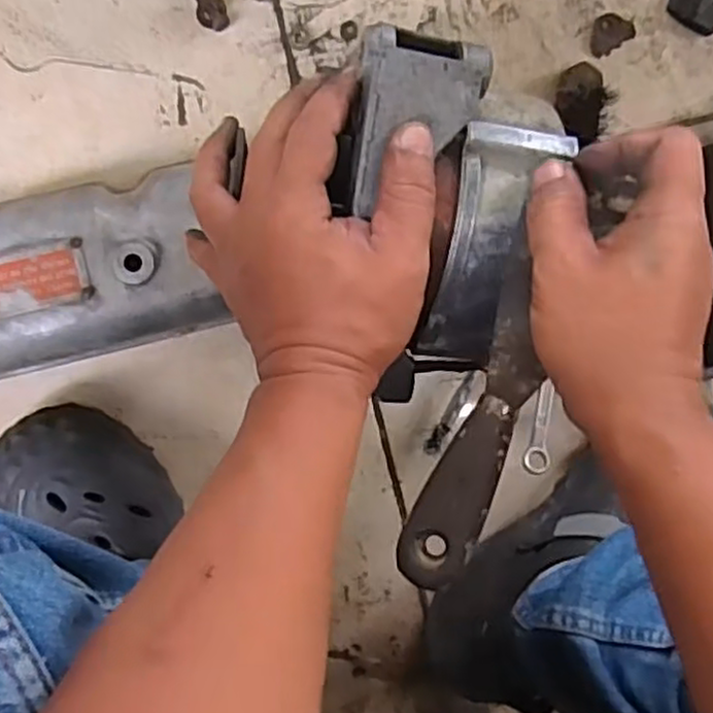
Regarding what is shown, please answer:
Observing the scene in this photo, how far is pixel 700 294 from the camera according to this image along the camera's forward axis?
29.7 cm

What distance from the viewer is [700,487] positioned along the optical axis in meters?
0.262

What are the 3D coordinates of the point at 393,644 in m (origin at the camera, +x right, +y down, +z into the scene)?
(0.028, 0.225, 0.597)

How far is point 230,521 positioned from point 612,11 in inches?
19.53

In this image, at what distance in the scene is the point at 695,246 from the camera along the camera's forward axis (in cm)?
29.2

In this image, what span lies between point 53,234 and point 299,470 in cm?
27.3

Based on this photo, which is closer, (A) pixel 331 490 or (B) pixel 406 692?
(A) pixel 331 490

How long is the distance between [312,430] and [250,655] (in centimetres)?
9.1

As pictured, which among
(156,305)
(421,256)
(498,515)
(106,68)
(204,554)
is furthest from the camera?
(498,515)

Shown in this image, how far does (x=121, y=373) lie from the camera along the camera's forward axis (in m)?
0.541

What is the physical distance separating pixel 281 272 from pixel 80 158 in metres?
0.283

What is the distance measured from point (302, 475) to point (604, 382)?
0.118 metres

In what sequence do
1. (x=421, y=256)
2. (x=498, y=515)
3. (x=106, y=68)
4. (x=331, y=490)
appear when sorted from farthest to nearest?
(x=498, y=515)
(x=106, y=68)
(x=421, y=256)
(x=331, y=490)

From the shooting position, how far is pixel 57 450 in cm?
49.5

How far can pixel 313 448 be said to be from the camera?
28.1cm

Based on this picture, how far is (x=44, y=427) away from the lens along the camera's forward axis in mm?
497

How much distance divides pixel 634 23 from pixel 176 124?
34.7cm

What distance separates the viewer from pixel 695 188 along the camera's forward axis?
0.296m

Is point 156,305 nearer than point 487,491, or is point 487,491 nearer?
point 487,491

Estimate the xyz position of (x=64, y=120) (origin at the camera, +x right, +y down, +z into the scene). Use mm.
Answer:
(-204, -165, 514)

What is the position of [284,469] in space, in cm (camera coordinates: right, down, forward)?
(-2.6, 4.0, 27.0)

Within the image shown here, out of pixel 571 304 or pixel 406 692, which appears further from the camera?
pixel 406 692

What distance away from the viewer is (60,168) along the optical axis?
1.701ft
